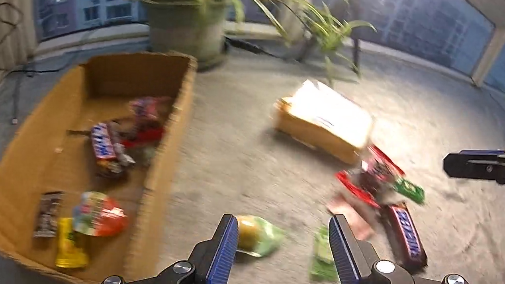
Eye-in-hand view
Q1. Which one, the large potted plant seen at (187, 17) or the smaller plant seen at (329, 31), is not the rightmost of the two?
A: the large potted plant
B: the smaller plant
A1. A

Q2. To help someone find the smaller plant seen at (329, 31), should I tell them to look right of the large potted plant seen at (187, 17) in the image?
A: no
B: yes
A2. B

